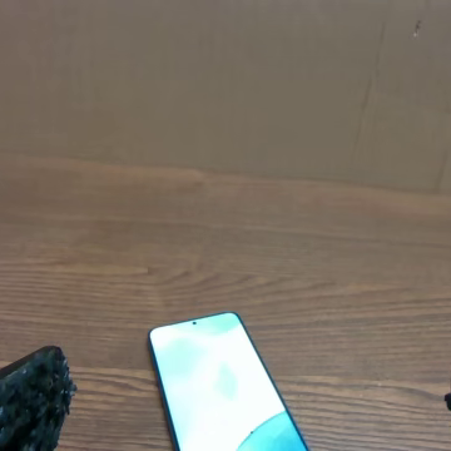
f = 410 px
What translation, sideways and vertical only, points the jaws at the phone?
[A] left by 0.03 m, down by 0.15 m
[B] right by 0.03 m, up by 0.15 m
[C] left by 0.03 m, up by 0.15 m
[D] right by 0.03 m, down by 0.15 m

A

In the direction the fingers point, how far is the phone ahead of the jaws?
[A] 0.05 m
[B] 0.24 m
[C] 0.11 m
[D] 0.53 m

C

